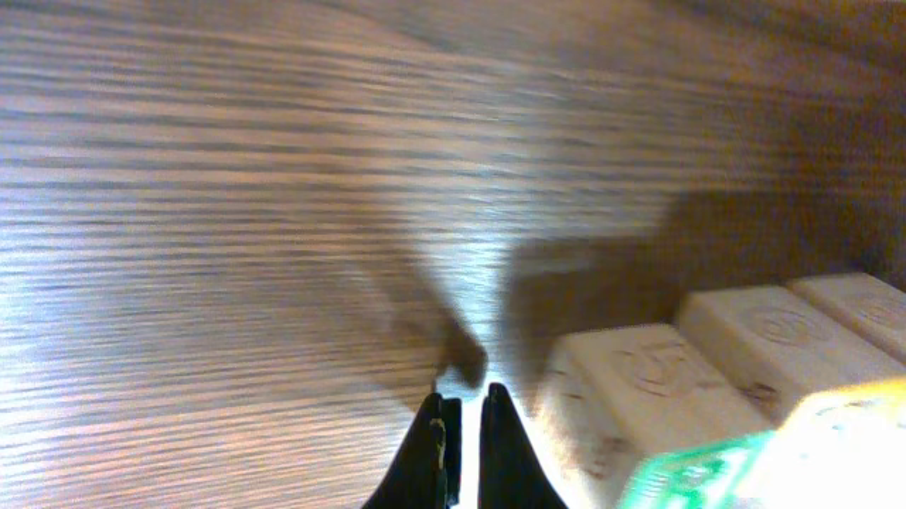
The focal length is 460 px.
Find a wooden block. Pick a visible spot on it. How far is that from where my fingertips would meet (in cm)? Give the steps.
Where the fingertips would meet: pixel (449, 417), depth ≈ 9.5 cm
Wooden block: pixel (637, 402), depth ≈ 8.2 cm
Forward = object depth - fingertip depth = 8.2 - 9.5 = -1.3 cm
Right of the fingertips ≈ 3.4 cm
Down from the fingertips ≈ -0.7 cm
Distance = √(forward² + right² + down²) = √((-1.3)² + 3.4² + (-0.7)²) = 3.7 cm
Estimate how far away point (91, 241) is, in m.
0.062
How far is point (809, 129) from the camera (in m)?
0.089
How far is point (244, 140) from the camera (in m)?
0.061
